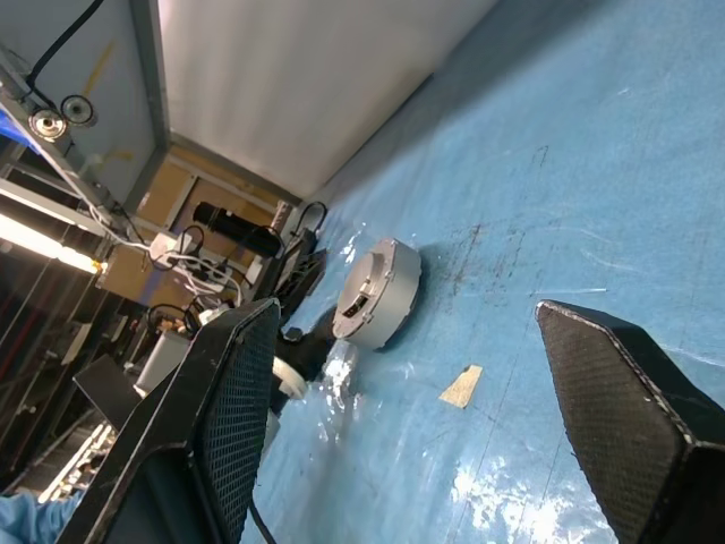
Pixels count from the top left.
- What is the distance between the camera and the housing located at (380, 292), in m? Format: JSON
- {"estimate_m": 0.327}
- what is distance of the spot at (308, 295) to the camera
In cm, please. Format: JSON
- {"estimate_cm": 63.2}
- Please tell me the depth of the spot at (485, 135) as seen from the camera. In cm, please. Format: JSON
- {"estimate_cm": 35.3}
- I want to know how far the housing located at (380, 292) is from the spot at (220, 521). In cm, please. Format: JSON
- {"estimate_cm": 26.4}
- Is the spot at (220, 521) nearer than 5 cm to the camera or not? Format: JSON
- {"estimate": false}
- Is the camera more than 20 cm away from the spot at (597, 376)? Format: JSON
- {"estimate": false}
